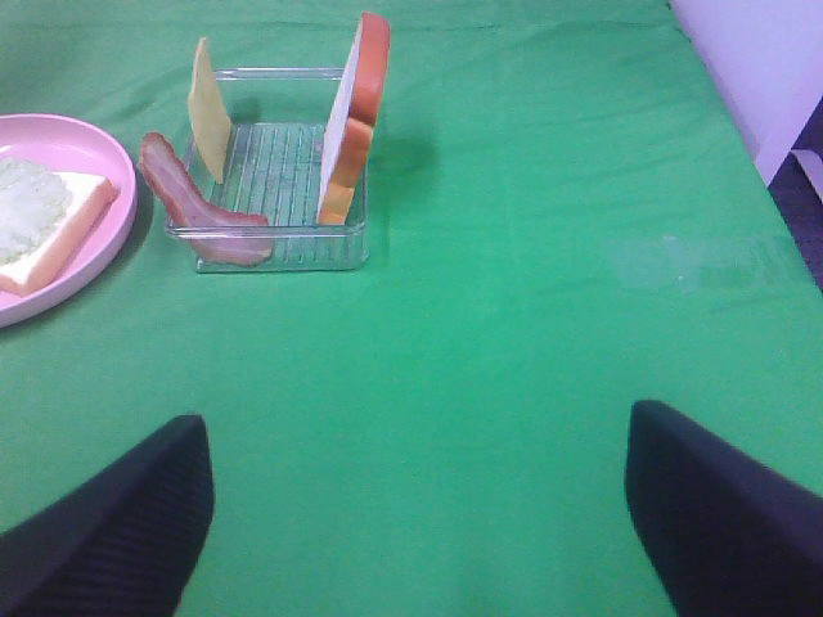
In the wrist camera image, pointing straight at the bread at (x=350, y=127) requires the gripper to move up.
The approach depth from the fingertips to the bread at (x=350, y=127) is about 327 millimeters.
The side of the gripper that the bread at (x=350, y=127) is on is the left.
